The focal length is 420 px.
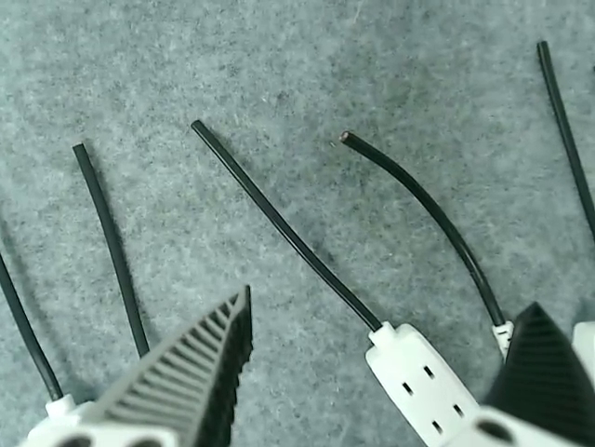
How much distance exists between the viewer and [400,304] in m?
0.198

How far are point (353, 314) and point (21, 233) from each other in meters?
0.163

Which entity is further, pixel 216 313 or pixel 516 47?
pixel 516 47

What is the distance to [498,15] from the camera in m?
0.179

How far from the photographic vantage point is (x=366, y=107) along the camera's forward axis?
18.7cm

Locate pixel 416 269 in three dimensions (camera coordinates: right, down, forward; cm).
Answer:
(5.7, 2.2, 19.5)

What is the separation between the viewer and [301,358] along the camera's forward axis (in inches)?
8.04

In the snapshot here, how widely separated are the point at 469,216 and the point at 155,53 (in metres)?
0.158

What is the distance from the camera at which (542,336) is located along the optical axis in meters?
0.095

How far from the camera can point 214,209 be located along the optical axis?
196 mm

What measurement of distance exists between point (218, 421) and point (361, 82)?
0.149 metres

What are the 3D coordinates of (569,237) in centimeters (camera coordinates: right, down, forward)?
(12.4, 0.6, 19.0)

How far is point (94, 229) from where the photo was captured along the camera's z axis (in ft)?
0.656

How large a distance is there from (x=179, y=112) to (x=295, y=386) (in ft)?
0.464

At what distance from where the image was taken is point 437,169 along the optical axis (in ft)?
0.620

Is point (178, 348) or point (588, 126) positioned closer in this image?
point (178, 348)

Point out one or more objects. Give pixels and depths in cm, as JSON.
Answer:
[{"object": "white socket", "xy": [417, 368], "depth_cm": 18.2}]

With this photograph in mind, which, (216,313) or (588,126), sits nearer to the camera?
(216,313)
